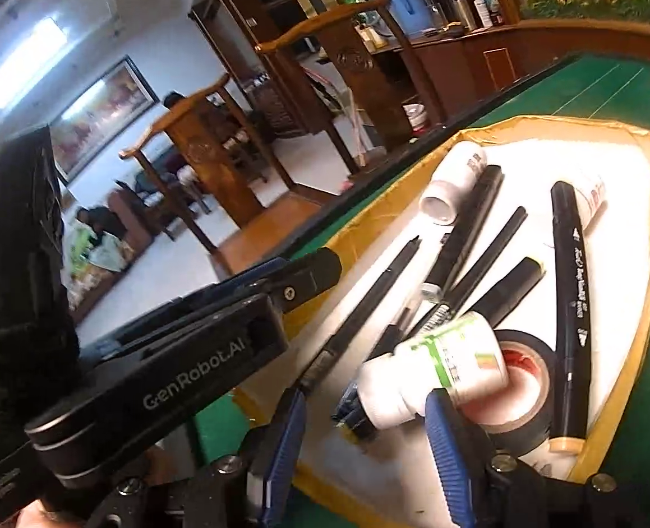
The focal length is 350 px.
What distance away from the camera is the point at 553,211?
0.153 m

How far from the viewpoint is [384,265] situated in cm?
24.1

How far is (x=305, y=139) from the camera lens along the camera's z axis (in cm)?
372.6

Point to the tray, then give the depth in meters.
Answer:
[641,288], 0.127 meters

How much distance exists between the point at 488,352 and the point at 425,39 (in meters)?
1.605

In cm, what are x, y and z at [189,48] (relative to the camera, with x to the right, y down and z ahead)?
(-197.6, -307.4, 390.6)

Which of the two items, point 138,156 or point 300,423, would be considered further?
point 138,156

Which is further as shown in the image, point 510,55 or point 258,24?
point 258,24

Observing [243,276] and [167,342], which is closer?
[167,342]

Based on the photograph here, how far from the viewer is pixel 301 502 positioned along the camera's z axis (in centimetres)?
14.9

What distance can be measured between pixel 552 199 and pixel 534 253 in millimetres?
40

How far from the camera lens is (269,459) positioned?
76 mm

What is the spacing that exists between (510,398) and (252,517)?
0.118 m

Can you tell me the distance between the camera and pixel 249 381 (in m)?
0.215

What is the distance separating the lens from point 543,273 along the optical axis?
0.171 meters

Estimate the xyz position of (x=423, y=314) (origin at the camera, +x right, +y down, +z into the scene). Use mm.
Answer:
(57, 29, 194)

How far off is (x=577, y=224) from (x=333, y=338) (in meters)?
0.155

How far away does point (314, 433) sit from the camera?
0.174m
